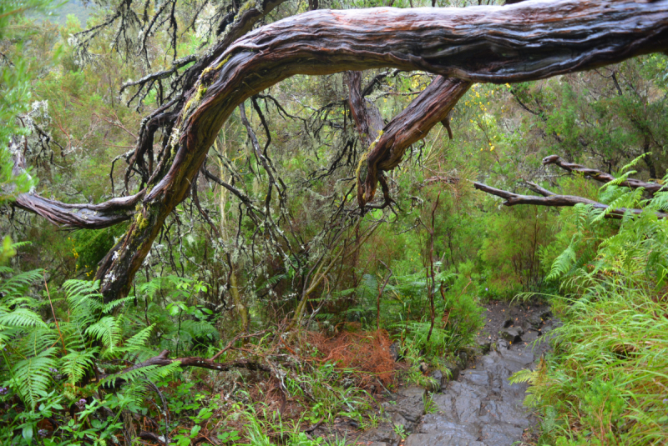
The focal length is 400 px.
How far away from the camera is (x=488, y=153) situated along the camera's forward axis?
1255 cm

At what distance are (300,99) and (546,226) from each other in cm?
557

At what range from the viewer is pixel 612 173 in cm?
856

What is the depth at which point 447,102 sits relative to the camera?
2.44 metres

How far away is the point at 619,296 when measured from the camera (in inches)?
152

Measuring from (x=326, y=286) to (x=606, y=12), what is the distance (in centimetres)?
444

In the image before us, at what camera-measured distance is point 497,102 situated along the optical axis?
34.6 feet

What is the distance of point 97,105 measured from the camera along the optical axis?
9391mm

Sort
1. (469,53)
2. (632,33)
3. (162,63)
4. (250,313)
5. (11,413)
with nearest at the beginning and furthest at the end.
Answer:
(632,33) → (469,53) → (11,413) → (250,313) → (162,63)

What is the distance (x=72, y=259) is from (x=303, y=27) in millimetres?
6149

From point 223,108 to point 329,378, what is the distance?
3104 millimetres

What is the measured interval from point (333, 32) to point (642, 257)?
4.27 m

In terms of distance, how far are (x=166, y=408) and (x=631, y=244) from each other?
185 inches

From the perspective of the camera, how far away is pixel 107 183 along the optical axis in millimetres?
8148

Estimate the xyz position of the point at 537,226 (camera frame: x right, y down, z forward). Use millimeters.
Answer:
(4185, 69, 8211)

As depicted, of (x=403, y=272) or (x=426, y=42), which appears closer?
(x=426, y=42)

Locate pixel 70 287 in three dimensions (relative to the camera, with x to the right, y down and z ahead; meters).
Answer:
(-1.80, 0.44, 2.73)

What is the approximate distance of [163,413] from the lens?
3.07m

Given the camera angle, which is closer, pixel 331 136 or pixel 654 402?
pixel 654 402

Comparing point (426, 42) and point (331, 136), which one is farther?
point (331, 136)

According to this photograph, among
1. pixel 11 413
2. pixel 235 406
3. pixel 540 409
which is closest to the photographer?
pixel 11 413

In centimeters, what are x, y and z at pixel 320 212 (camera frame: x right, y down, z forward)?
(-20, -15, 586)

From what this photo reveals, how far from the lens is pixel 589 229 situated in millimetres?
5766
